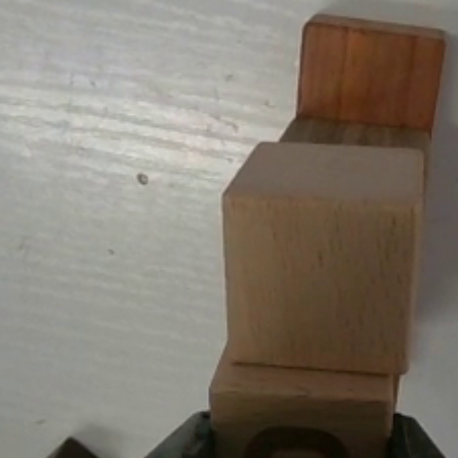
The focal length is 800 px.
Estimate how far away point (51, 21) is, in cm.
18.3
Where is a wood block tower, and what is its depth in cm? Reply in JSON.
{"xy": [323, 211], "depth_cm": 12.0}
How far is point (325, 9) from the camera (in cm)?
17.5
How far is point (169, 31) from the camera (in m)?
0.181
